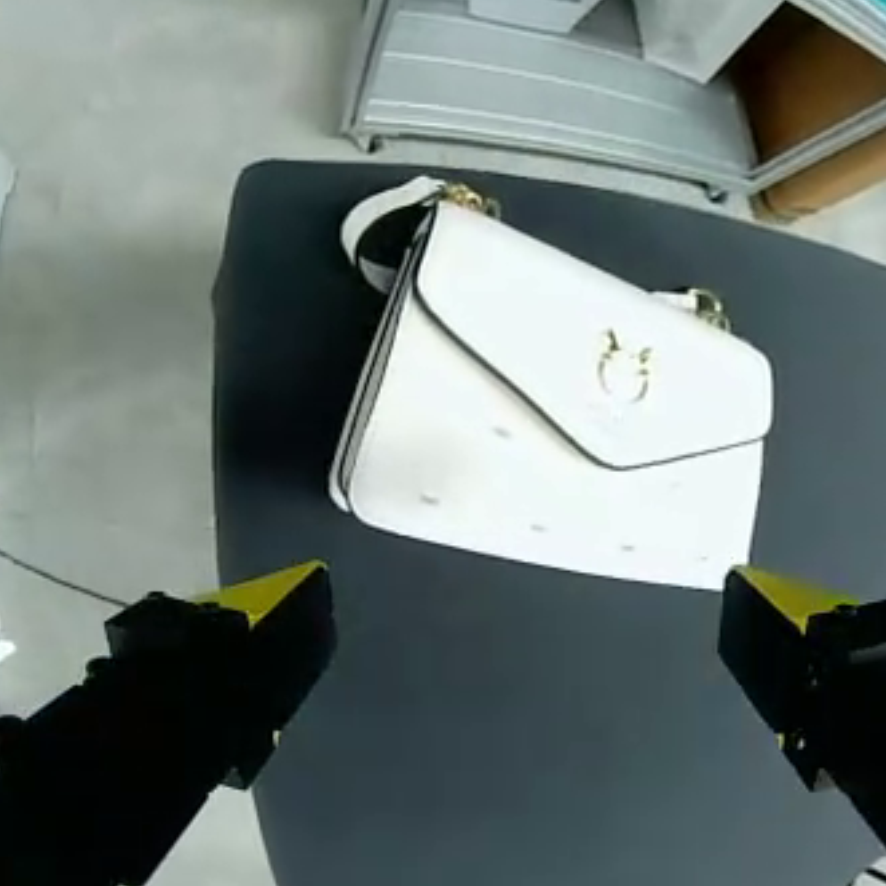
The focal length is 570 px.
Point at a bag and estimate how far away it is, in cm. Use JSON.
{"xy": [555, 426], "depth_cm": 22.2}
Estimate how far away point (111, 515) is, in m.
0.804
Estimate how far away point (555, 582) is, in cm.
28.2
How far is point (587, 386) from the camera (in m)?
0.230
